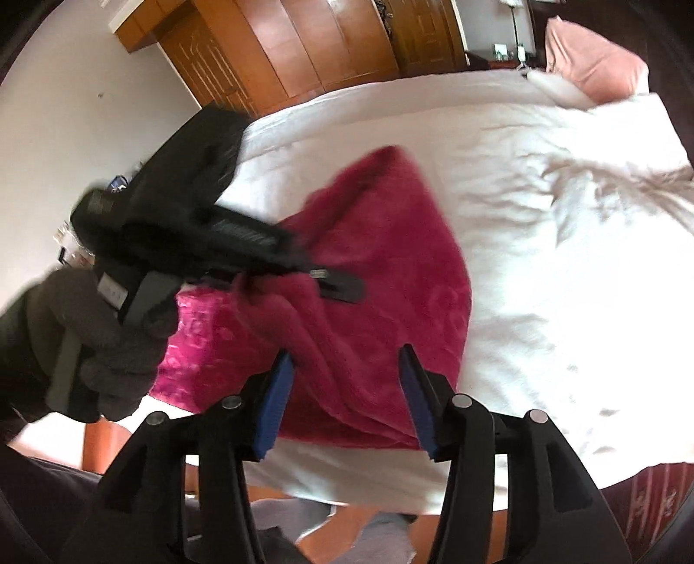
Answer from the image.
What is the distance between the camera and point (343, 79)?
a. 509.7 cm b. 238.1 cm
b. 238.1 cm
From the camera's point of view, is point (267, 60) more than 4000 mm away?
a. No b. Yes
a. No
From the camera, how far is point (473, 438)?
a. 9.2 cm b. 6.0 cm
b. 6.0 cm
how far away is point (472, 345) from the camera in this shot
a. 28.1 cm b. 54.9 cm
a. 28.1 cm
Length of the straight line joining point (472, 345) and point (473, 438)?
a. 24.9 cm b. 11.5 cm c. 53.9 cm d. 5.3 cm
a. 24.9 cm
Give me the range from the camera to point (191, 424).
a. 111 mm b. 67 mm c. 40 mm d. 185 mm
b. 67 mm
